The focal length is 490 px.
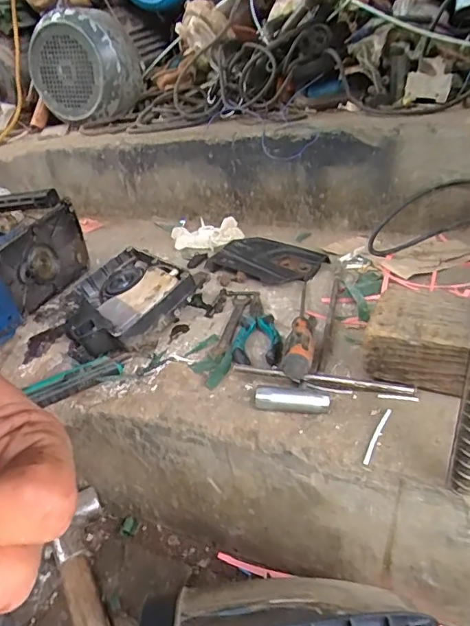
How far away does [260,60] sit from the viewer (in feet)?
3.452

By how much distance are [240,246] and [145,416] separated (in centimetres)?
38.5

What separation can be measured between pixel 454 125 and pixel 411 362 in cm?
49.4

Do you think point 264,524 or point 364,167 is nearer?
point 264,524

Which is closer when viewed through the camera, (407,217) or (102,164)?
(407,217)

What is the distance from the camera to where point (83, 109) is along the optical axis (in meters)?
1.235

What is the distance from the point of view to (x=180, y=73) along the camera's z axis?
110.0cm

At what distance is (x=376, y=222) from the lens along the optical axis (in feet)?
2.773

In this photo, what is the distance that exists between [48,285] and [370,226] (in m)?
0.559

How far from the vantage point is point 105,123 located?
4.079ft

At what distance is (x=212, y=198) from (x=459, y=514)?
75.5 centimetres

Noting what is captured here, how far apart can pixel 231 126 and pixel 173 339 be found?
0.589 metres

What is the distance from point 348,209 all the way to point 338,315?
30.4cm

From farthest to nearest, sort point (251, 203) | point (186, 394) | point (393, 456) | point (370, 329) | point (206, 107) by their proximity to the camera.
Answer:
1. point (206, 107)
2. point (251, 203)
3. point (186, 394)
4. point (370, 329)
5. point (393, 456)

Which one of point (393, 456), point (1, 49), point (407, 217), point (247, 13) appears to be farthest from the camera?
point (1, 49)

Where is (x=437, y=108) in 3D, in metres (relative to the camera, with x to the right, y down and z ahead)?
(0.345, -0.350, 0.829)

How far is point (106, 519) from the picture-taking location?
0.605 m

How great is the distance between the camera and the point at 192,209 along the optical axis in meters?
1.030

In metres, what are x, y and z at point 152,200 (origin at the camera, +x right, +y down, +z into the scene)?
(-0.182, -0.250, 1.075)

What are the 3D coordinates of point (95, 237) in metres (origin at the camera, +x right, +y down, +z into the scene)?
(-0.315, -0.170, 1.101)

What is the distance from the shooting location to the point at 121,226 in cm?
111.3

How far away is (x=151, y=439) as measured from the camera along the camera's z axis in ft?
1.688

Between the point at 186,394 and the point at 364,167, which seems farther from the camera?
the point at 364,167
